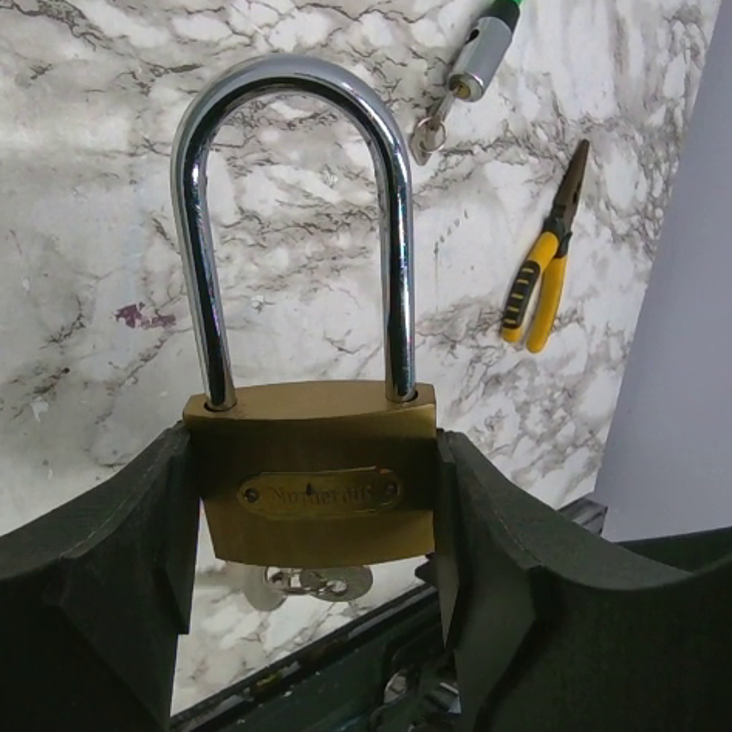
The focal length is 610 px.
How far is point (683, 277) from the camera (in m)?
0.645
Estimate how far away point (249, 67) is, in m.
0.105
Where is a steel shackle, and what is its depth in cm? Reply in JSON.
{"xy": [283, 73], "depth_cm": 10.4}
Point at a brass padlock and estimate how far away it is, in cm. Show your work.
Pixel: (314, 469)
Endpoints: (292, 55), (317, 567)
Size in pixels = √((317 - 292)² + (567 - 55)²) = 513 px
True size ≈ 11.2 cm
Distance = focal length · true size / size in pixels = 610 · 11.2 / 513 = 13.3 cm
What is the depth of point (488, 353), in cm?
44.1
